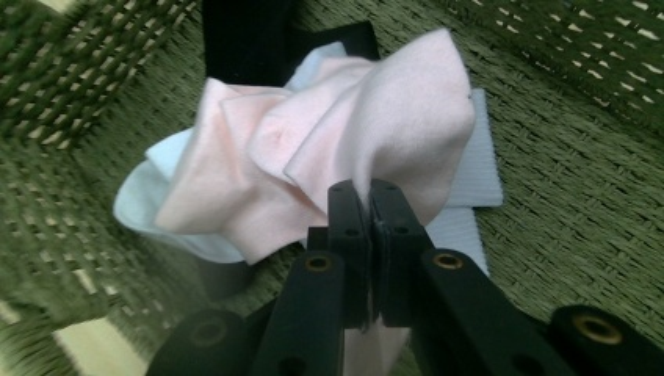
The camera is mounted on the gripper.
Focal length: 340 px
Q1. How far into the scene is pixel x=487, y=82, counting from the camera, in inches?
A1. 8.1

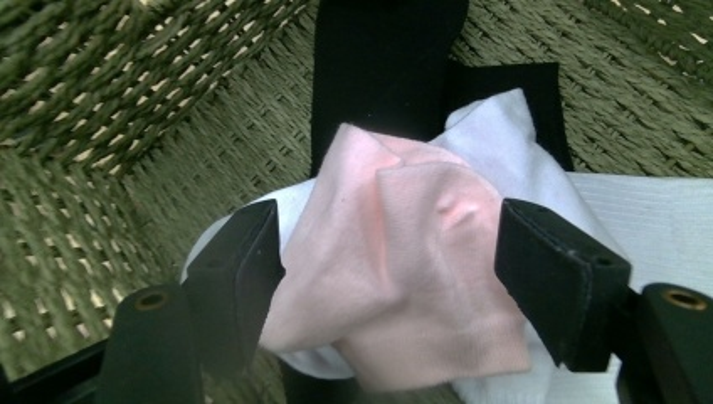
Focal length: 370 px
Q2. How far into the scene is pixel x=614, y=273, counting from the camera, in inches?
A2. 2.5

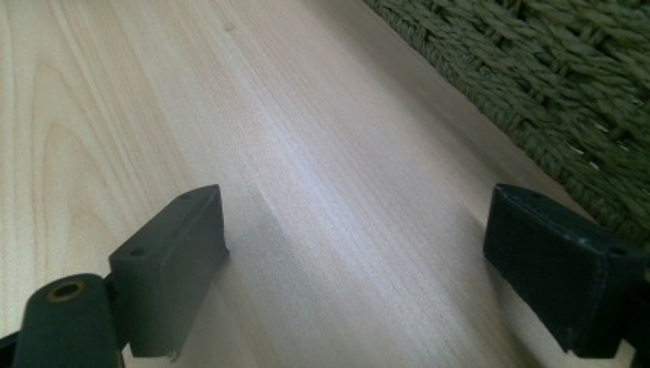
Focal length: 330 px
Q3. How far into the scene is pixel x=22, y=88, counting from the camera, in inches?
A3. 5.4

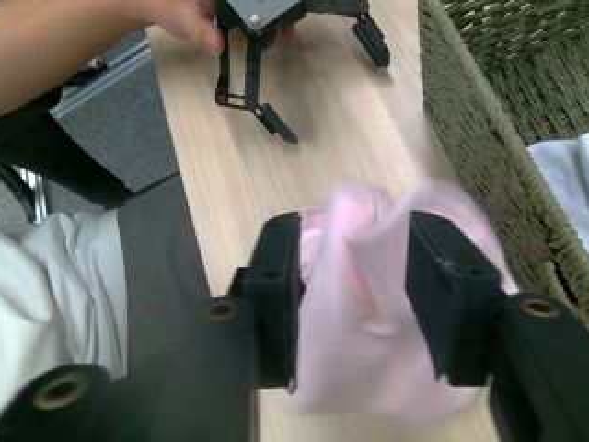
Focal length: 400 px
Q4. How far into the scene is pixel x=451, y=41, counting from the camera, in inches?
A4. 7.3

